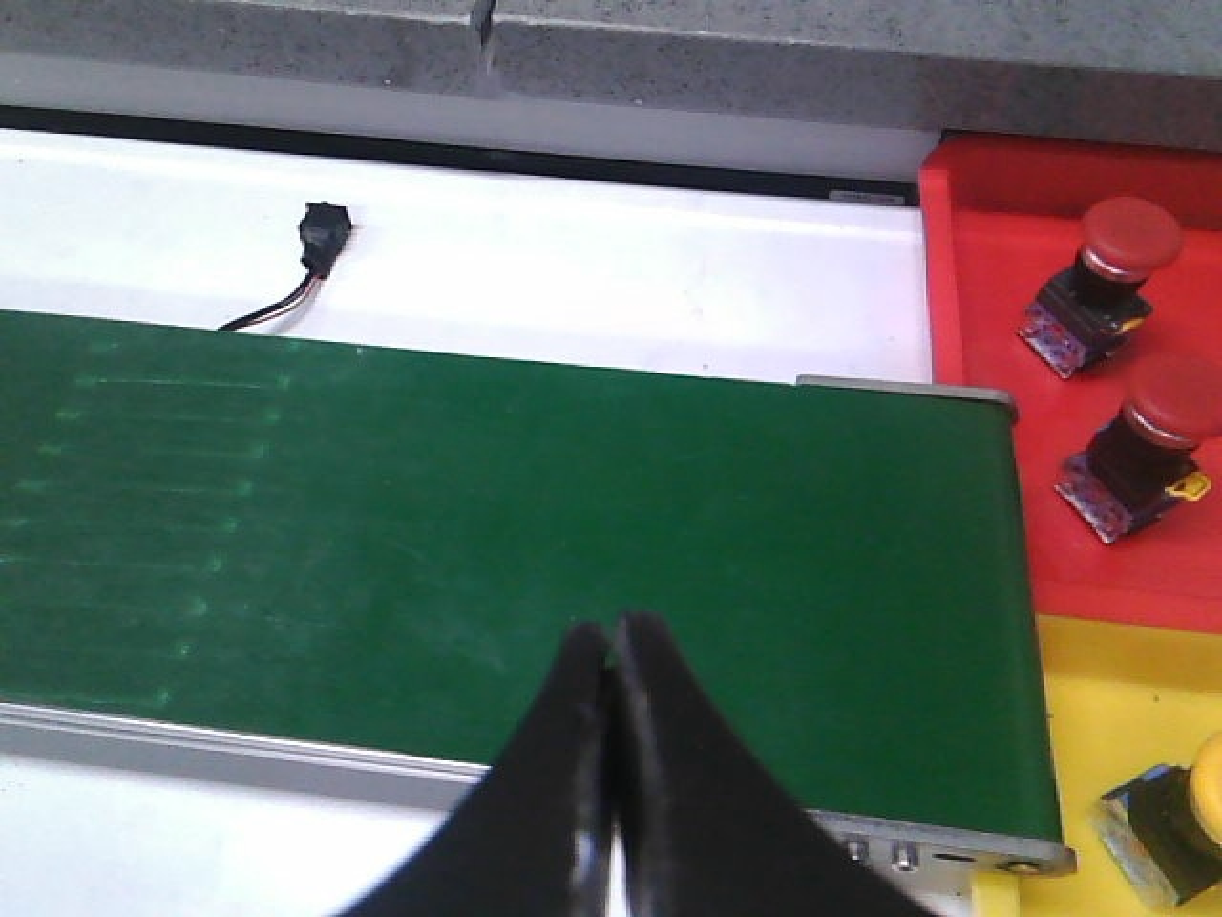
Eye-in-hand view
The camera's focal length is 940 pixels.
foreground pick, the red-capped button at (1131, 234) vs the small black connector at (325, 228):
the red-capped button
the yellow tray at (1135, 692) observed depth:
34.5 centimeters
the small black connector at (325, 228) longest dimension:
3.7 centimeters
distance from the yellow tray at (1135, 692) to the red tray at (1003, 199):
24.4 centimeters
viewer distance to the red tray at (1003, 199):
46.9 centimeters
